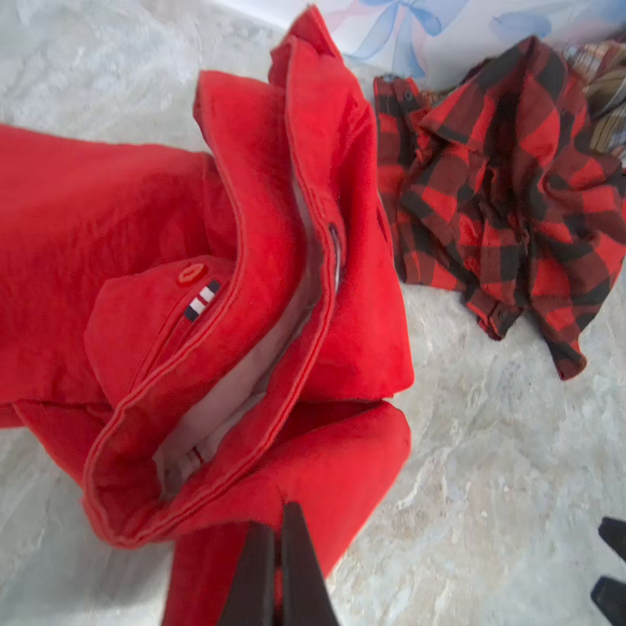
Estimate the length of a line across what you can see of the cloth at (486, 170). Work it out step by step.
Real span ≈ 31.4 cm
Opposite edges: (375, 99), (623, 258)
Apparent span = √((623 − 375)² + (258 − 99)²) = 295 px
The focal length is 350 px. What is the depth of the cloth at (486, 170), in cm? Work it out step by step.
Distance = focal length × real span ÷ apparent span = 350 × 31.4 ÷ 295 = 37.3 cm
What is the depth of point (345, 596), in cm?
29.2
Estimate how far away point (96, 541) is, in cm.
24.2
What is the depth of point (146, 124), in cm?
33.6
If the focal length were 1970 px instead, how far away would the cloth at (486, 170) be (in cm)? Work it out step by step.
Distance = focal length × real span ÷ apparent span = 1970 × 31.4 ÷ 295 = 209.7 cm
